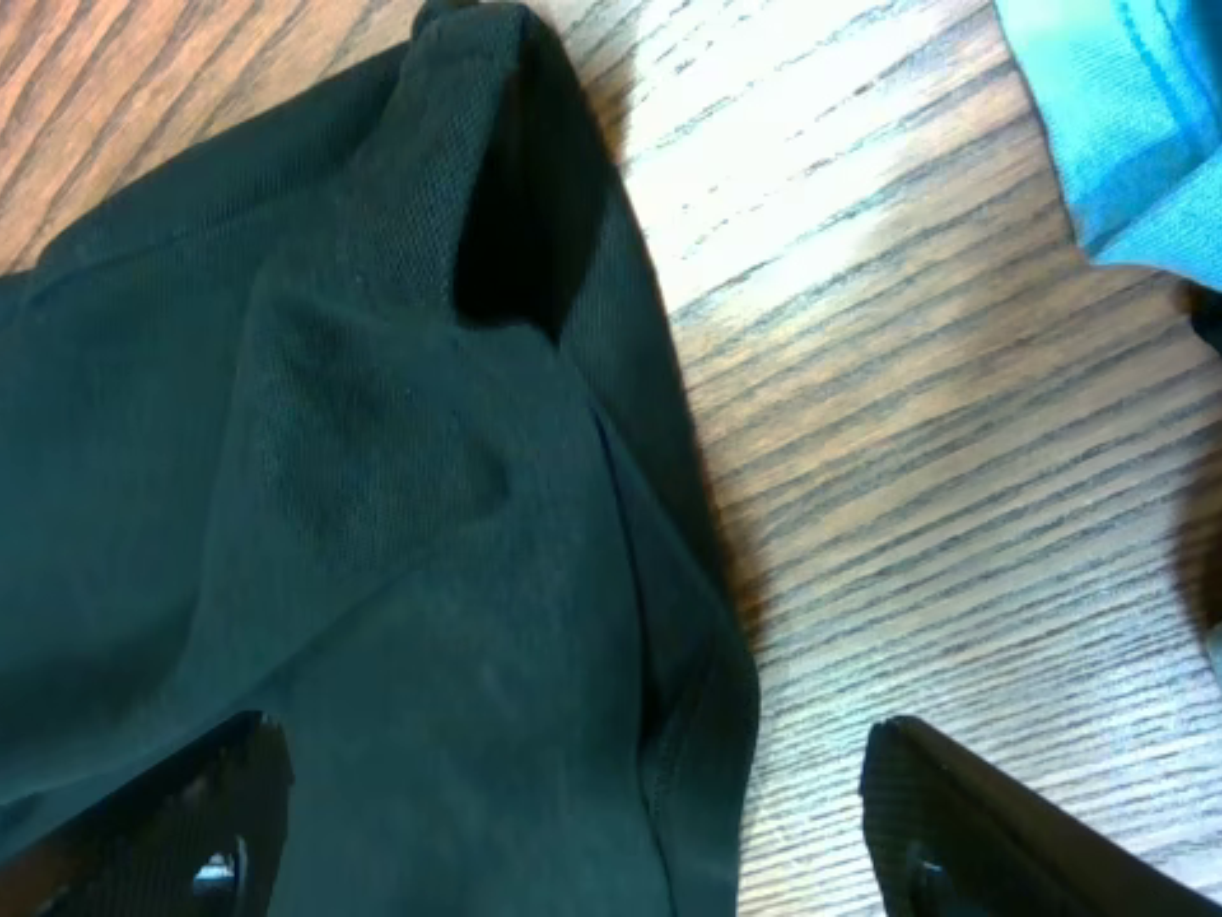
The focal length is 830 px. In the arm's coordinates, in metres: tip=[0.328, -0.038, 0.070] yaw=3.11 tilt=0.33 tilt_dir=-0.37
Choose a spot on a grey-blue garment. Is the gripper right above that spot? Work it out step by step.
Grey-blue garment: at (1218, 103)
Spot straight below the gripper: (692, 522)
Gap right in the picture ≈ 0.070 m
Gap up in the picture ≈ 0.073 m
Picture right, in the arm's axes = (cos(yaw), sin(yaw)) = (cos(3.11), sin(3.11)) = (-1.000, 0.032)
Picture up, in the arm's axes = (-sin(yaw), cos(yaw)) = (-0.032, -1.000)
Move = gap right × picture right + gap up × picture up = 0.070 × (-1.000, 0.032) + 0.073 × (-0.032, -1.000) = (-0.072, -0.071) m
New position = tip + move = (0.328, -0.038) + (-0.072, -0.071) = (0.256, -0.109) m
Distance to move = √((-0.072)² + (-0.071)²) = 0.101 m
Lined up (within 0.02 m)? 0.101 ≥ 0.02, so no
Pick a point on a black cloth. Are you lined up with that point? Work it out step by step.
Black cloth: at (260, 467)
Spot straight below the gripper: (692, 522)
Gap right in the picture ≈ -0.086 m
Gap up in the picture ≈ 0.007 m
Picture right, in the arm's axes = (cos(yaw), sin(yaw)) = (cos(3.11), sin(3.11)) = (-1.000, 0.032)
Picture up, in the arm's axes = (-sin(yaw), cos(yaw)) = (-0.032, -1.000)
Move = gap right × picture right + gap up × picture up = -0.086 × (-1.000, 0.032) + 0.007 × (-0.032, -1.000) = (0.086, -0.010) m
New position = tip + move = (0.328, -0.038) + (0.086, -0.010) = (0.414, -0.048) m
Distance to move = √(0.086² + (-0.010)²) = 0.087 m
Lined up (within 0.02 m)? 0.087 ≥ 0.02, so no
